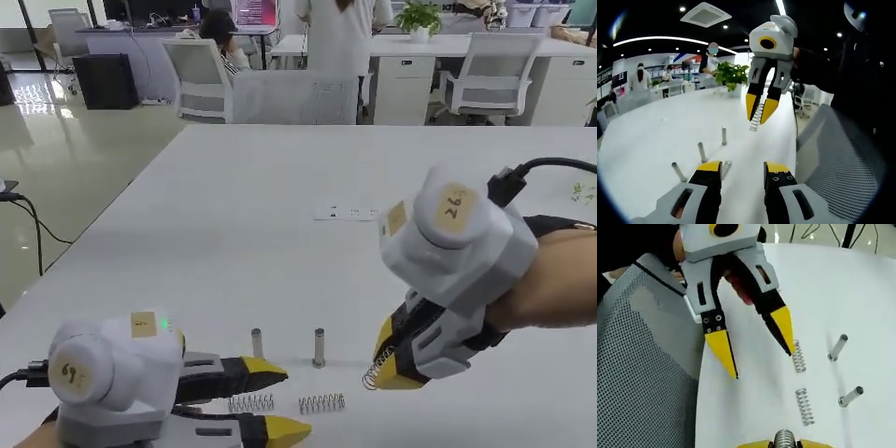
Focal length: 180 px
distance the surface at (665, 386) to the surface at (812, 365): 23.0 centimetres
the surface at (815, 305) to the surface at (893, 385) straight line: 21.1 centimetres
estimated 3D distance, the surface at (783, 240) to the surface at (723, 349): 218.7 centimetres
